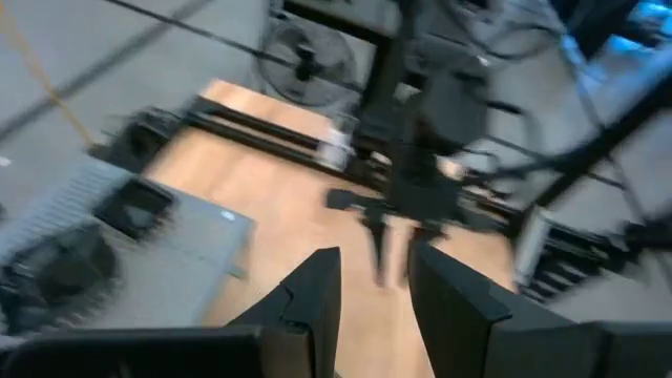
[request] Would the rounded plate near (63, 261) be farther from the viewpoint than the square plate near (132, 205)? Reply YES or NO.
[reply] NO
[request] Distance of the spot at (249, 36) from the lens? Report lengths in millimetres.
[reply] 2555 mm
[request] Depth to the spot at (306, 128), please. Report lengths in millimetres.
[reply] 781 mm
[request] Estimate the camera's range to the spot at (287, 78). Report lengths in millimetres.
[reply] 1913 mm
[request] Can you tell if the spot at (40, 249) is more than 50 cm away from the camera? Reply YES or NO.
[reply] NO
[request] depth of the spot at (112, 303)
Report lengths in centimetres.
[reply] 32.2 cm
